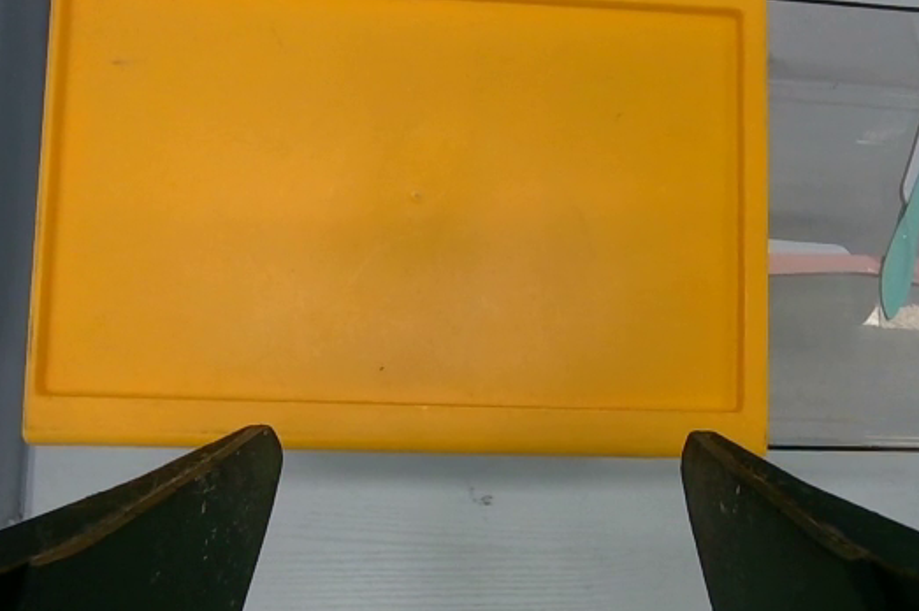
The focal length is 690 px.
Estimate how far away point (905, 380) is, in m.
0.461
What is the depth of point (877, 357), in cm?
46.1
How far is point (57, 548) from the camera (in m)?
0.080
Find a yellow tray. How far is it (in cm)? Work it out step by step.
Position in the image: (394, 201)
Endpoints: (41, 185), (765, 202)
Size in the image = √((765 - 41)² + (202 - 185)²) = 724 px
True size ≈ 22.7 cm
Depth = focal length · true size / size in the image = 690 · 22.7 / 724 = 21.6 cm
